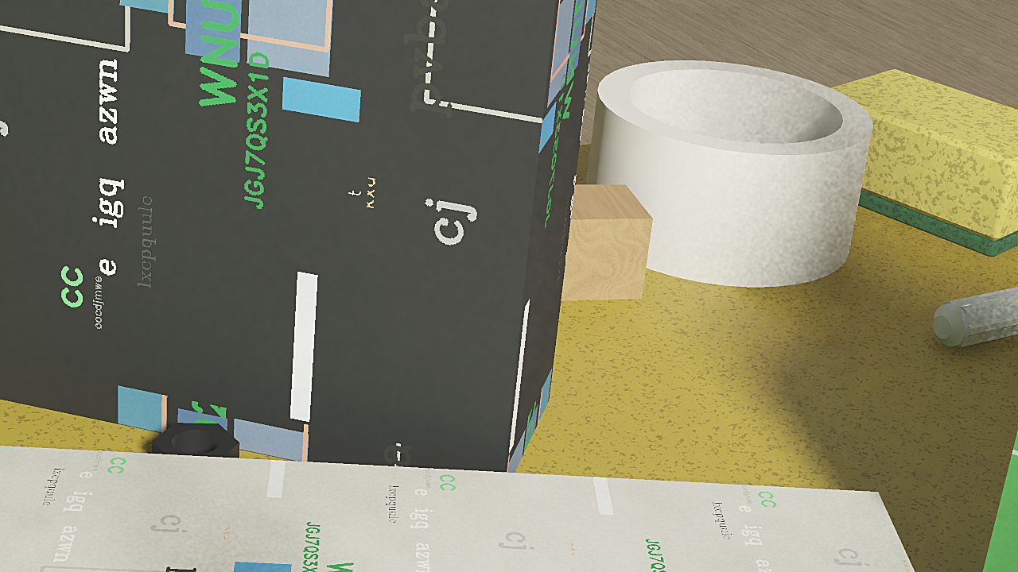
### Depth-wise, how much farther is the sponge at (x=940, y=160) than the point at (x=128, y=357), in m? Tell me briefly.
Around 0.180 metres, I think.

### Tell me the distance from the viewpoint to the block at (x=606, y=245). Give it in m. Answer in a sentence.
It's about 0.576 metres away.

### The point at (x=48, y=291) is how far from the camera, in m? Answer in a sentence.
It's about 0.471 metres away.

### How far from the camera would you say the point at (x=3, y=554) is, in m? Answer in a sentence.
The depth is 0.397 metres.

